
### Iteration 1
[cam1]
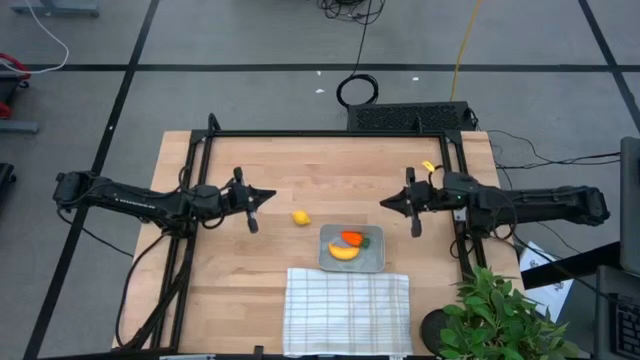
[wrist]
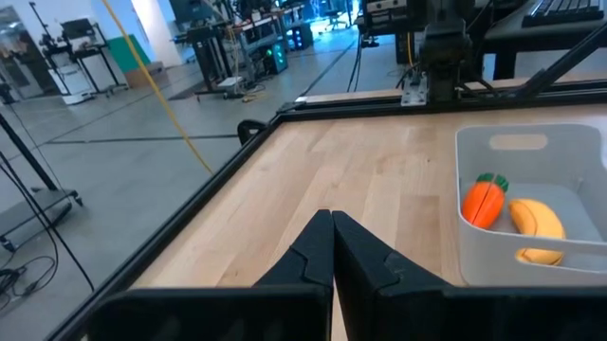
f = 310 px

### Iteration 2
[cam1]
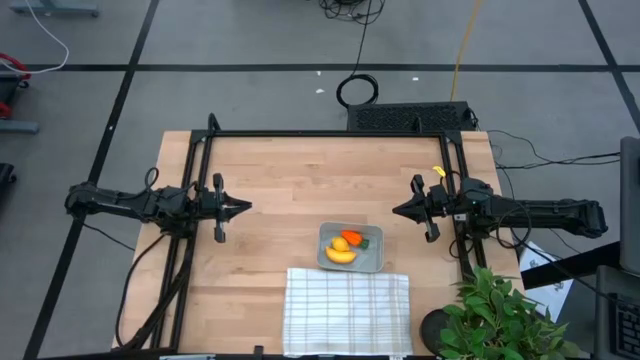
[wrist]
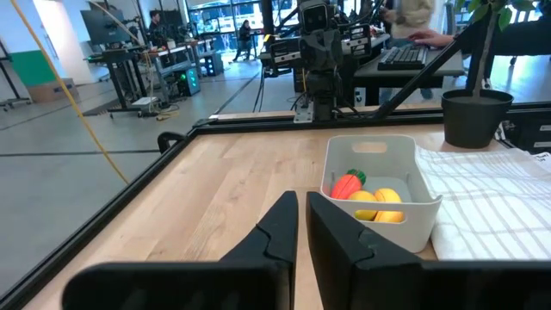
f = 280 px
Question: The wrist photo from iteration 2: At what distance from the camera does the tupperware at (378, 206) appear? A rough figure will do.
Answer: 31 centimetres

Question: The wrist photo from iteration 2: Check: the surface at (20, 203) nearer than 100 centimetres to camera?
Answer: No

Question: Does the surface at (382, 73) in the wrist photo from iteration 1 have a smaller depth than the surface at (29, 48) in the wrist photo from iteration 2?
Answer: Yes

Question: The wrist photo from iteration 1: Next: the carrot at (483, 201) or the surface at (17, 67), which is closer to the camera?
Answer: The carrot at (483, 201)

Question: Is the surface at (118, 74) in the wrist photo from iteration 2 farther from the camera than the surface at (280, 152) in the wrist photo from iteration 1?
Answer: Yes

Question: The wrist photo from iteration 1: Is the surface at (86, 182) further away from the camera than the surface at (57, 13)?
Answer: No

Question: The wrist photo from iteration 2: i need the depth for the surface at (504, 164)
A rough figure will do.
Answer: 47 centimetres

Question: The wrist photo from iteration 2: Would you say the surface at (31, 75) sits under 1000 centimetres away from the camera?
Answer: Yes

